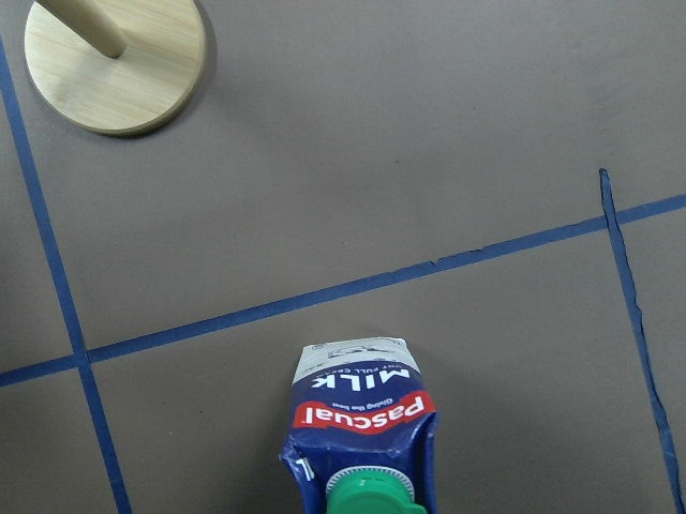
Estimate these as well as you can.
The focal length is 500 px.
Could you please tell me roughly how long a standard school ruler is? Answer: About 30 centimetres
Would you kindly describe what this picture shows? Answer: A blue Pascual milk carton with a green cap is on a grey surface marked with lines of blue tape, with a round wooden base and post at the upper left.
How far back from the lens is the surface at (609, 411)? Don't use digits. Answer: thirty-seven centimetres
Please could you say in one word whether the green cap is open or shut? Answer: Shut
How far is the carton located at (362, 428) from me, looking through this camera? Don't use digits. Answer: nineteen centimetres
What's the distance from my viewpoint to the surface at (215, 359)? Don't use digits. Answer: thirty-six centimetres
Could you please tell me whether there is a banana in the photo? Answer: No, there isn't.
